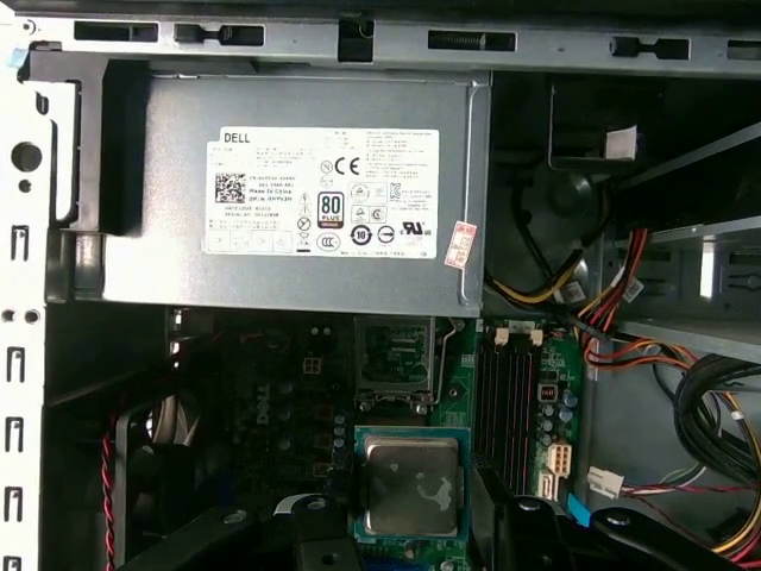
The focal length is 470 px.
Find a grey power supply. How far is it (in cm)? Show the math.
Location: (299, 180)
Endpoints: (143, 181), (485, 196)
Size in the image = √((485 − 143)² + (196 − 181)²) = 342 px
True size ≈ 11.5 cm
Depth = focal length × true size / size in the image = 470 × 11.5 / 342 = 15.8 cm
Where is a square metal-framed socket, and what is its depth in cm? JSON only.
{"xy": [395, 356], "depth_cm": 29.7}
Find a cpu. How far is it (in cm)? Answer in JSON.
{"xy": [410, 485], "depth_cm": 15.2}
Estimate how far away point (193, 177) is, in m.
0.157
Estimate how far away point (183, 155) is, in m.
0.157
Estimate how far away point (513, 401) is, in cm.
29.3
